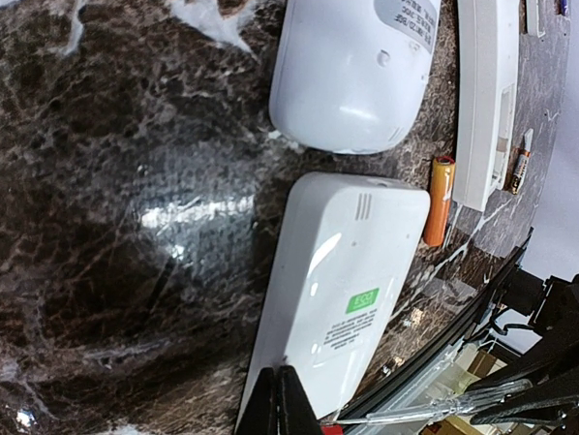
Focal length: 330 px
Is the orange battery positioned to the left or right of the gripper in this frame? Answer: right
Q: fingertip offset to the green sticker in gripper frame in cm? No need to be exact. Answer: right 3 centimetres, up 2 centimetres and forward 2 centimetres
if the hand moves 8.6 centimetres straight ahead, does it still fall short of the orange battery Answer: no
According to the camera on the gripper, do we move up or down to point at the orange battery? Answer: up
